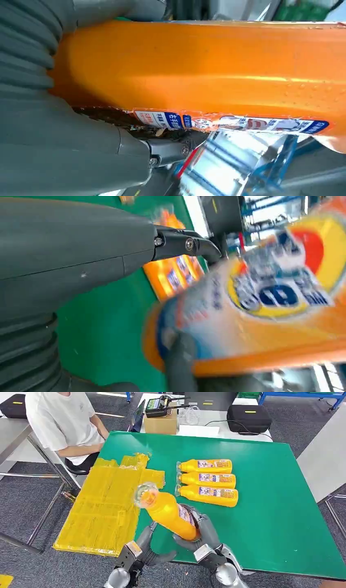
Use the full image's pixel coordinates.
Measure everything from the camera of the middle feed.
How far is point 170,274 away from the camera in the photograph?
0.43m

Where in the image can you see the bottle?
(277, 319)

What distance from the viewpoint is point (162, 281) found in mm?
408
